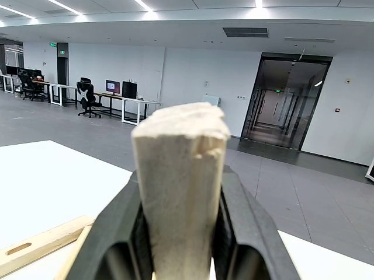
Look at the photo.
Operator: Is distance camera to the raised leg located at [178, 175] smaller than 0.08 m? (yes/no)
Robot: yes
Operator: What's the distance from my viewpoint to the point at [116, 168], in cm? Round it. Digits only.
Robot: 59
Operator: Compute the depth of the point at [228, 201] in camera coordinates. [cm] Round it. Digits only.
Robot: 6
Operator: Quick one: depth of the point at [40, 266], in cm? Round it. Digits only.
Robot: 24
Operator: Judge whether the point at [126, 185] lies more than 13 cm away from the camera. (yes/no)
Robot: no
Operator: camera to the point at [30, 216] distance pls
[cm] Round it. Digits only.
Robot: 33
